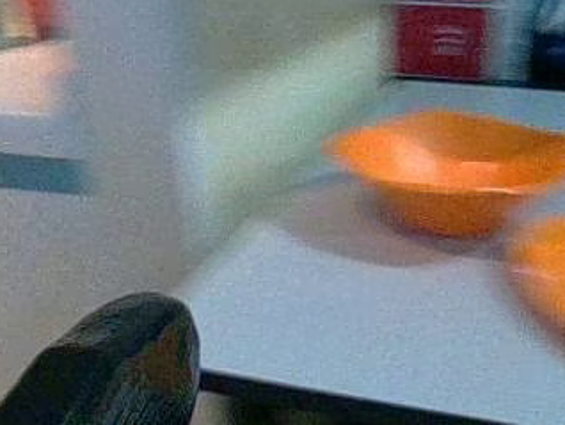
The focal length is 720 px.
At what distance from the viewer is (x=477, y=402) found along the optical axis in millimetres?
340

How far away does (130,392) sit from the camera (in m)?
0.078

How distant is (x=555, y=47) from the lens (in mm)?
965

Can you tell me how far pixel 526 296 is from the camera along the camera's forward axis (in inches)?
16.59

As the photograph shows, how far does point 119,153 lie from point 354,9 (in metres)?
0.417

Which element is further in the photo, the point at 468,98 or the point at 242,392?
the point at 468,98

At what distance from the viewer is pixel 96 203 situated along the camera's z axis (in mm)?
591

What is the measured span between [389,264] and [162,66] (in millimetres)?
202

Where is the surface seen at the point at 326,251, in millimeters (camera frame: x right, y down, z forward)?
(30, 27, 494)

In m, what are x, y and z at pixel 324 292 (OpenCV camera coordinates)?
(0.026, 0.050, 0.447)

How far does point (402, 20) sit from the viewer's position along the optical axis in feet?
3.220

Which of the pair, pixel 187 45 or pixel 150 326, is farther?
pixel 187 45

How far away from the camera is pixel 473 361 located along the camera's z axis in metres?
0.370

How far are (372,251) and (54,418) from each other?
0.431 m

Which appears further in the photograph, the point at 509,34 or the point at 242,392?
the point at 509,34

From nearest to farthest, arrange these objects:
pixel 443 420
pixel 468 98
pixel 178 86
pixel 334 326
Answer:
1. pixel 443 420
2. pixel 334 326
3. pixel 178 86
4. pixel 468 98

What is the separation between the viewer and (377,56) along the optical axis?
959 mm

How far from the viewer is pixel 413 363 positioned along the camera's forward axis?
374mm

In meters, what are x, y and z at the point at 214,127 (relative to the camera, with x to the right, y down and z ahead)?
(-0.050, -0.063, 0.557)

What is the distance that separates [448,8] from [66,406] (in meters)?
0.966

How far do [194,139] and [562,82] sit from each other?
2.125 feet

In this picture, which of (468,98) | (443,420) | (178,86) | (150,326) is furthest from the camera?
(468,98)

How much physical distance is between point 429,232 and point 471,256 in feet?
0.153
